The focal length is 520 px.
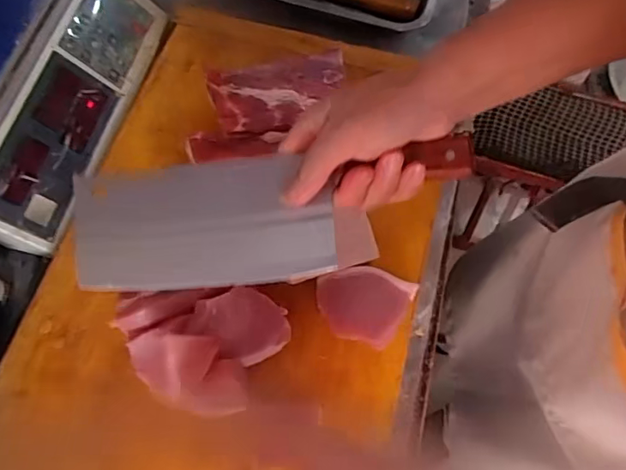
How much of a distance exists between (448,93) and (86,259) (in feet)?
0.952

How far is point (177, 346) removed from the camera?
15.39 inches

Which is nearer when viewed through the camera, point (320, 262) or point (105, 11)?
point (320, 262)

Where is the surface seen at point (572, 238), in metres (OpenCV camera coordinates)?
(0.249, 0.003, 0.497)

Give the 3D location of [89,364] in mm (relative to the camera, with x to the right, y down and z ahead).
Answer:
(-202, 117, 468)

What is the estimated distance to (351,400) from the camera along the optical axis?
474 mm

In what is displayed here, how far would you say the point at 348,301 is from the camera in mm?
474

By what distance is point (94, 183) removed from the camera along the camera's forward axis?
0.397m

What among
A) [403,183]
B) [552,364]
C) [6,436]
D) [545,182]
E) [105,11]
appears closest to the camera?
[403,183]

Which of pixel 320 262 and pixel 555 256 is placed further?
pixel 555 256

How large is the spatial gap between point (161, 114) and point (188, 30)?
12.3cm

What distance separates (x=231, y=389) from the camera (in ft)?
1.377

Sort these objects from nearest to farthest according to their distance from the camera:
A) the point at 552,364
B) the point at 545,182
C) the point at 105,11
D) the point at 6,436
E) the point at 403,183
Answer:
the point at 403,183 → the point at 6,436 → the point at 552,364 → the point at 105,11 → the point at 545,182

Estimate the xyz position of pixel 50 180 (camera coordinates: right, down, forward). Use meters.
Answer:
(-0.267, -0.055, 0.527)

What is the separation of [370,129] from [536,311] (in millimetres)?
329

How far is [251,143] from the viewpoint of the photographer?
54.8 cm

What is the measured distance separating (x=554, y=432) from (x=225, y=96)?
469 mm

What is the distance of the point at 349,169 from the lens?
372 millimetres

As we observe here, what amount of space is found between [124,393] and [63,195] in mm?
215

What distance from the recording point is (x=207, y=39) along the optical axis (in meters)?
0.628

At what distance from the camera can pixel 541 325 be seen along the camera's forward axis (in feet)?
1.774

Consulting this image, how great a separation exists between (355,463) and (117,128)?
43.1cm

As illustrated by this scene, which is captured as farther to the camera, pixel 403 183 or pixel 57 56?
pixel 57 56
